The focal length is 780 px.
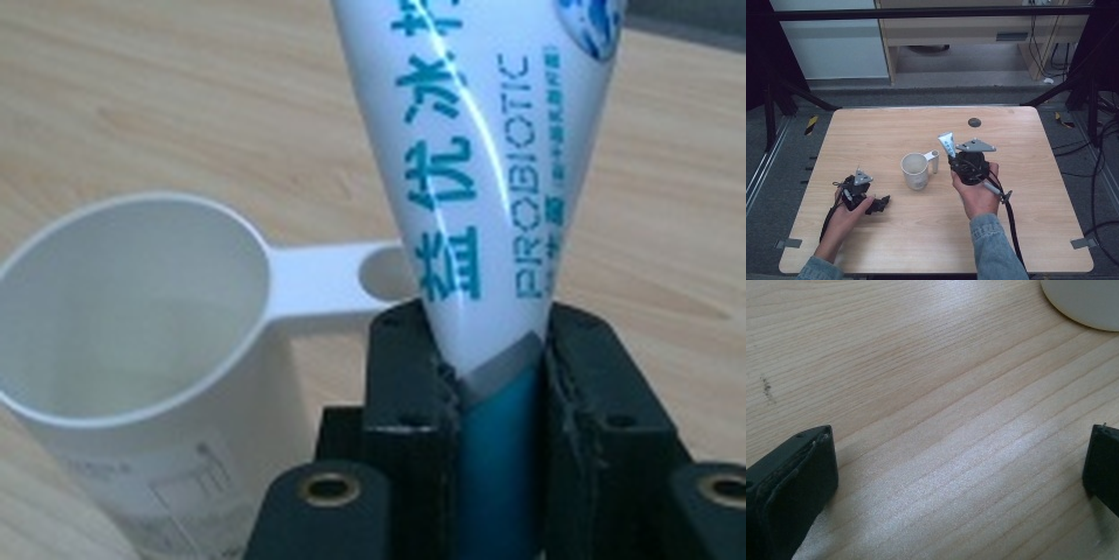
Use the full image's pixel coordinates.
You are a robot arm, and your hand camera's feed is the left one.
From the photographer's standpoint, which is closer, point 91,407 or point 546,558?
point 546,558

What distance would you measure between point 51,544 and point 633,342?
0.725 ft

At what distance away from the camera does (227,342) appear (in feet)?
0.81

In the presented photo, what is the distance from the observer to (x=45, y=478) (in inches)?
11.12

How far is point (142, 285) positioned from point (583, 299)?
0.562 ft

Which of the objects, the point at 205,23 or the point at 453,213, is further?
the point at 205,23

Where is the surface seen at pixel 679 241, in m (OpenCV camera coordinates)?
(0.132, -0.016, 0.329)

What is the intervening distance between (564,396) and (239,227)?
0.14 metres

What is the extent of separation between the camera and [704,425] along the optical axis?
26.8 cm

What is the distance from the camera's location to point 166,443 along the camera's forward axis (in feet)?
0.59

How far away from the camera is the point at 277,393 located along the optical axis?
8.06 inches

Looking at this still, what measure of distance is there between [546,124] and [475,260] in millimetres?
17

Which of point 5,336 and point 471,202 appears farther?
point 5,336

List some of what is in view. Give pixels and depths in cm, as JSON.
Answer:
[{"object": "cup", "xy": [138, 357], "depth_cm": 24.7}]

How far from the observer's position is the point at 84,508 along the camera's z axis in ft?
0.90

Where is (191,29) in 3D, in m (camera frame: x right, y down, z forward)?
(-0.106, -0.146, 0.471)

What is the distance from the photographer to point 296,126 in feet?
1.31

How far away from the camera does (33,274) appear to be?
21.4 cm
